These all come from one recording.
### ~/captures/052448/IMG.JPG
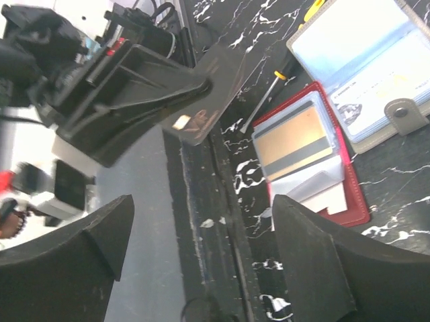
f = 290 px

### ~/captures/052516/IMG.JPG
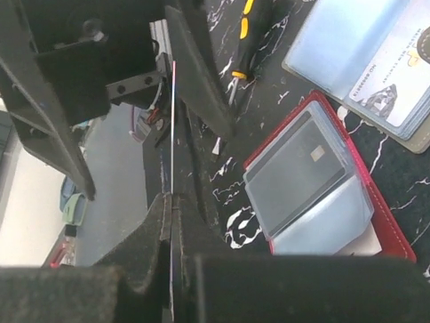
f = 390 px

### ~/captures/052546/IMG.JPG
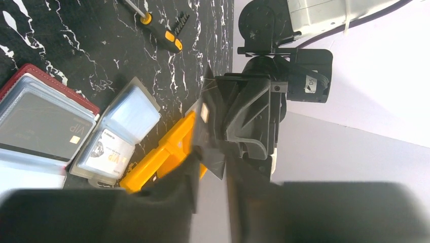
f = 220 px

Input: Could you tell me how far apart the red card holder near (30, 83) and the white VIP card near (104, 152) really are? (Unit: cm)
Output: ~14.0 cm.
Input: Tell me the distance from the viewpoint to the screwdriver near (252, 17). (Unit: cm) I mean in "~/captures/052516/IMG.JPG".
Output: ~41.8 cm.
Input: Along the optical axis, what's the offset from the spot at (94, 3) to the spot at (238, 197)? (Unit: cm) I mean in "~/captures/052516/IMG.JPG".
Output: ~18.2 cm.
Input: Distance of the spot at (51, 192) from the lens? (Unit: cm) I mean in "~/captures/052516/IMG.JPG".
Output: ~258.3 cm.
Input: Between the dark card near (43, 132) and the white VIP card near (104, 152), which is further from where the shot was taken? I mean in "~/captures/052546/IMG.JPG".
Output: The white VIP card.
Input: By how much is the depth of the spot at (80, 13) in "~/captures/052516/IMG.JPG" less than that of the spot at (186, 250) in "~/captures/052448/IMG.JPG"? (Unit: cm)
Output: 26.2 cm.
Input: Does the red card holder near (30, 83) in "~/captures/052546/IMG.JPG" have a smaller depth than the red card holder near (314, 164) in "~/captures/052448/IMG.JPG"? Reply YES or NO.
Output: YES.
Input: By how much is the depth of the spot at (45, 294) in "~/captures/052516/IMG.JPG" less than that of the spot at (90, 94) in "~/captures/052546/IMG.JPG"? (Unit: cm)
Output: 24.9 cm.
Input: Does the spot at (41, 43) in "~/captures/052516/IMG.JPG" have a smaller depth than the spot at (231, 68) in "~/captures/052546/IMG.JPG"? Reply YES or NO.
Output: YES.
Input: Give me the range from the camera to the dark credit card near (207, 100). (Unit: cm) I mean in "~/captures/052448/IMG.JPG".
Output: ~22.0 cm.
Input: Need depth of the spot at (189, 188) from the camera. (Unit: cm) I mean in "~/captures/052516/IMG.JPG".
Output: ~48.9 cm.
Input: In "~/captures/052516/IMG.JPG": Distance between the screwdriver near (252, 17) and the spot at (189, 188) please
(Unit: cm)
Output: ~21.5 cm.
